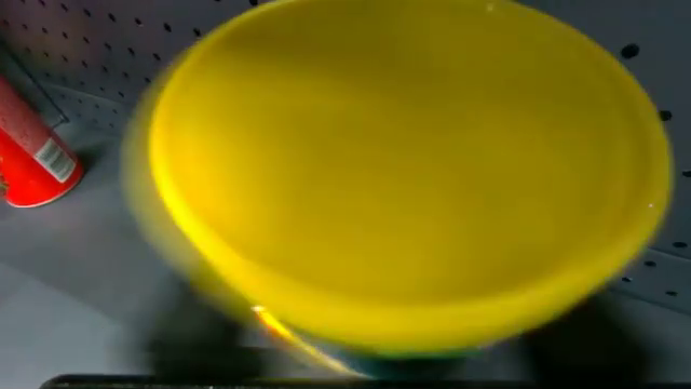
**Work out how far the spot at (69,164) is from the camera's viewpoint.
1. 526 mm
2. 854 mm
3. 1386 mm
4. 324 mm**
4

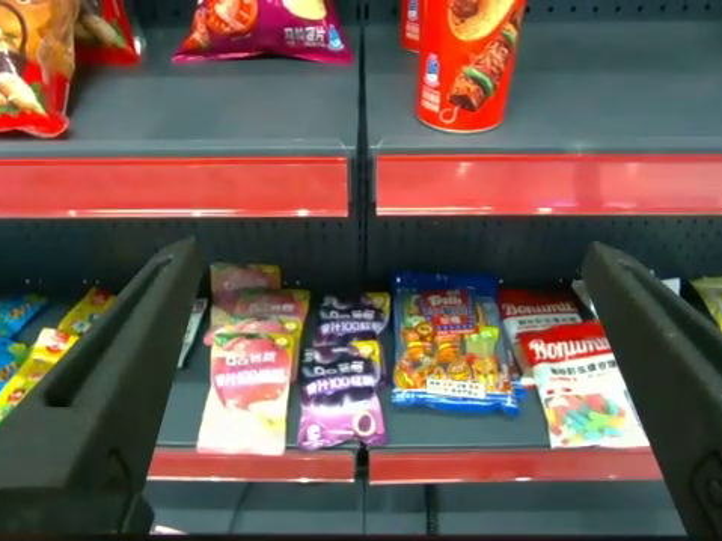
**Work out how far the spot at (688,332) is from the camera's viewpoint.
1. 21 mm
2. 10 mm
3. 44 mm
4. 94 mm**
4

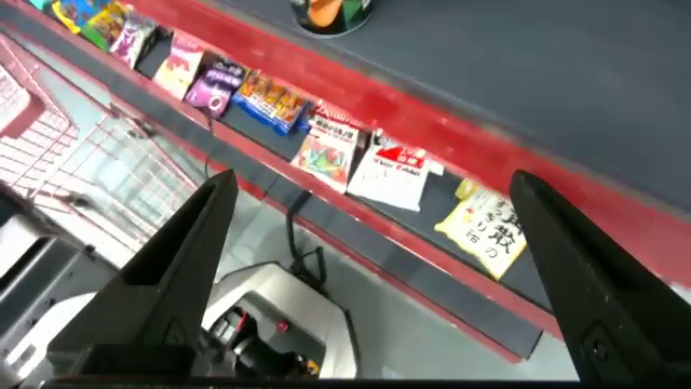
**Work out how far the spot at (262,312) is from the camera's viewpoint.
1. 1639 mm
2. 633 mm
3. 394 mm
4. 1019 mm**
4

